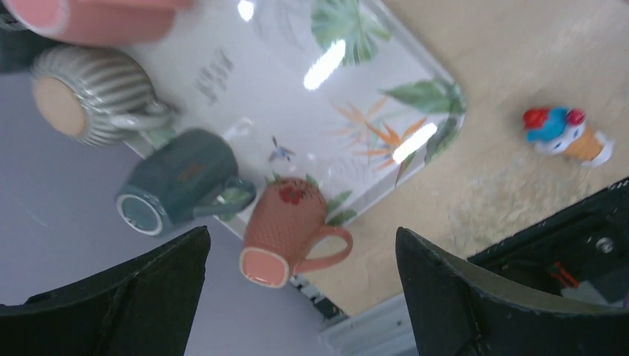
Vertical direction in the photo, the dark green mug @ (178, 178) to the ribbed grey mug @ (89, 96): up.
Carrying the salmon mug @ (285, 230) to the ribbed grey mug @ (89, 96) means a horizontal move to the left in the frame.
The displacement taking the dark green mug @ (178, 178) to the leaf-print tray @ (415, 81), expressed in the camera's left/right, up/down and forward/back, is 22 centimeters to the right, 9 centimeters up and 1 centimeter back.
Vertical direction in the photo, the salmon mug @ (285, 230) to the ribbed grey mug @ (89, 96): up.
